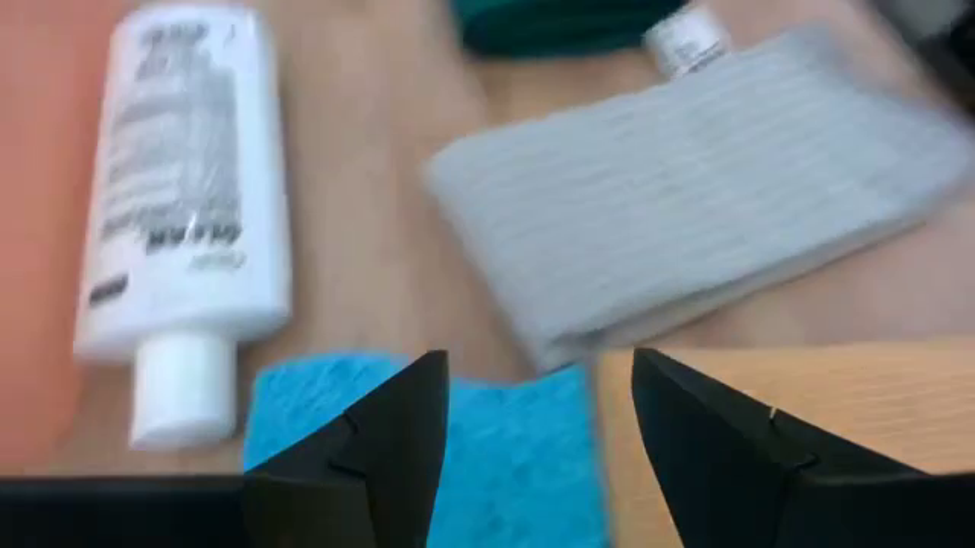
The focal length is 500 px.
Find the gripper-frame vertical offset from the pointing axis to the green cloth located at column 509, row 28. up: 8.8 centimeters
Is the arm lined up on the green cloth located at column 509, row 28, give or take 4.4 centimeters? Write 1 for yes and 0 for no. 0
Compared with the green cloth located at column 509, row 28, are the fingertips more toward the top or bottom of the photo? bottom
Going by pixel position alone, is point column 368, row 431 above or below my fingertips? below
